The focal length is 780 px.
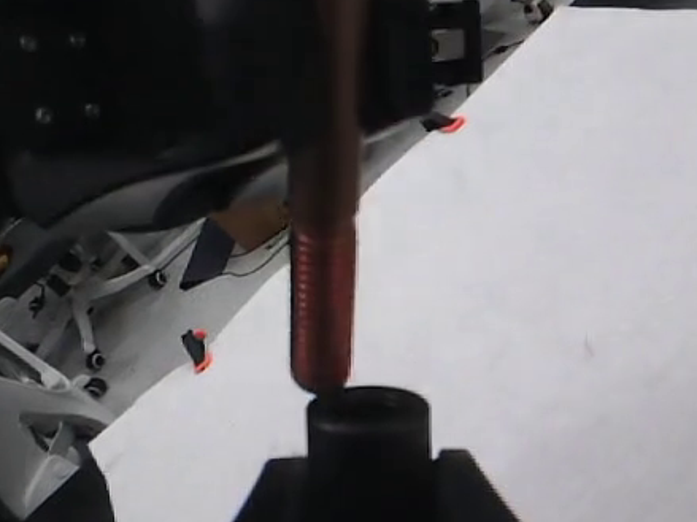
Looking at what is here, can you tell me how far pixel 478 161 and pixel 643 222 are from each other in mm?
186

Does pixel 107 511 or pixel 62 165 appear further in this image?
pixel 107 511

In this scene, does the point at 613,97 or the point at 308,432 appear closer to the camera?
the point at 308,432

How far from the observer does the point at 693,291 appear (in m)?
0.409

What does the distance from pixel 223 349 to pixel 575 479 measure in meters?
0.364

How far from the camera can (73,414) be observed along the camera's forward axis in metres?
1.097

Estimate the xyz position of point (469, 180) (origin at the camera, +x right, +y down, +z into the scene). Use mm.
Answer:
(96, -64, 619)

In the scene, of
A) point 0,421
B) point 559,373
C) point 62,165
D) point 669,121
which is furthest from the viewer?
point 0,421

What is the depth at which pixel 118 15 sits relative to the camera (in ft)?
0.437

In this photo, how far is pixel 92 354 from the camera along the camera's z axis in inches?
104.45

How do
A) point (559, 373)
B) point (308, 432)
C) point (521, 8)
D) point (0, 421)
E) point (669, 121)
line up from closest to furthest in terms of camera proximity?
point (308, 432) → point (559, 373) → point (669, 121) → point (0, 421) → point (521, 8)

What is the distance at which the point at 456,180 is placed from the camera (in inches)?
24.80

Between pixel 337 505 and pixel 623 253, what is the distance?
395 mm

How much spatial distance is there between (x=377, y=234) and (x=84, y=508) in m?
0.319

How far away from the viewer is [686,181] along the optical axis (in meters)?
0.470

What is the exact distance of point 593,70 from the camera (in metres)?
0.621

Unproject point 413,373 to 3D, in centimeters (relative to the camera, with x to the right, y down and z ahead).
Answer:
(4.2, 7.2, 49.8)

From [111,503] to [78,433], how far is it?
561 millimetres

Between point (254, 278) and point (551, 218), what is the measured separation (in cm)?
189.2

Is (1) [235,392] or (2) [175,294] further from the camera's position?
(2) [175,294]

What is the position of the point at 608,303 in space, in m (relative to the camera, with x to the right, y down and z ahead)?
(0.147, 0.024, 0.439)

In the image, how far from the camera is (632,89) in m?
0.571

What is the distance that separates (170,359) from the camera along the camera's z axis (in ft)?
7.683
